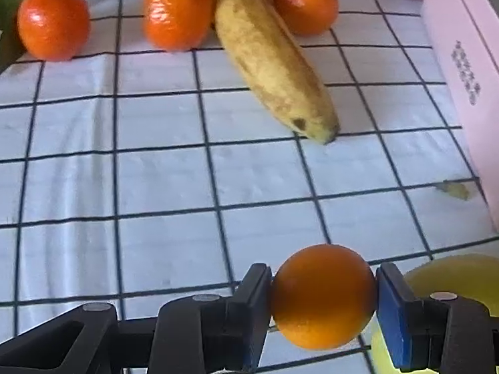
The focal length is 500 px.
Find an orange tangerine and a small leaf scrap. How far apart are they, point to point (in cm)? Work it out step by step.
Orange tangerine: pixel (322, 295), depth ≈ 13.9 cm
Small leaf scrap: pixel (454, 189), depth ≈ 25.9 cm
Difference in the image plane ≈ 7.4 cm
Depth difference = 25.9 − 13.9 = 12.0 cm
Distance = √(difference in the image plane² + depth difference²) = √(7.4² + 12.0²) = 14.1 cm
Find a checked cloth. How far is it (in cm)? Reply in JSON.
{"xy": [51, 147], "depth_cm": 22.8}
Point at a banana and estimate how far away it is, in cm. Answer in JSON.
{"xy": [271, 50], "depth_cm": 25.4}
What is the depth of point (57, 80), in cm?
25.7
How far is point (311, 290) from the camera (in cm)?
13.9
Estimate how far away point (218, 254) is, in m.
0.212
